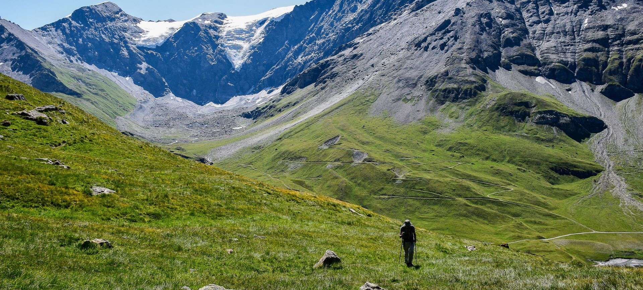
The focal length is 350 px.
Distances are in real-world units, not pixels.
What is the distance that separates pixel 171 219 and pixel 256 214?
8.28 m

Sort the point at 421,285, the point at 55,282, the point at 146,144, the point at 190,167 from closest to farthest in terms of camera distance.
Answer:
1. the point at 55,282
2. the point at 421,285
3. the point at 190,167
4. the point at 146,144

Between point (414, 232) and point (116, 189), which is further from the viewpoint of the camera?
point (116, 189)

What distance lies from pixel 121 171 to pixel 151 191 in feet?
22.9

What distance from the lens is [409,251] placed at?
22.5 meters

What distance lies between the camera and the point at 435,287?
607 inches

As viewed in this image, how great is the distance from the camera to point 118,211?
2530cm

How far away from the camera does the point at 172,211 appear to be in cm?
2852

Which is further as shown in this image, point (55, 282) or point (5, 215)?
point (5, 215)

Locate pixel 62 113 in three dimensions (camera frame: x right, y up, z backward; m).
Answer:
(-38.05, 4.67, -51.00)

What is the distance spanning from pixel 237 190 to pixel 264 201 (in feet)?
12.6

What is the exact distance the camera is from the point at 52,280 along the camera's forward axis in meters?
12.0

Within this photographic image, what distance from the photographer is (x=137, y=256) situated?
54.6 ft

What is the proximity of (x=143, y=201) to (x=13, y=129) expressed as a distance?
23705 millimetres

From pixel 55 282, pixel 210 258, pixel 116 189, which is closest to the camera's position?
pixel 55 282

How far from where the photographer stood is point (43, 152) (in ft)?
112

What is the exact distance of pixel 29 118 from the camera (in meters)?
43.0

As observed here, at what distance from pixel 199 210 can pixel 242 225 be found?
460 cm

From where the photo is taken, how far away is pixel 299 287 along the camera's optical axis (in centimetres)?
1496

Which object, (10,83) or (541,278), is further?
(10,83)

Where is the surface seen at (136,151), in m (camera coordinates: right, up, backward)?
(-26.53, -0.91, -49.78)

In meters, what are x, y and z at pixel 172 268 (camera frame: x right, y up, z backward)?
(-6.96, -5.76, -16.19)

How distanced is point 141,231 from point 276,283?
11.1m
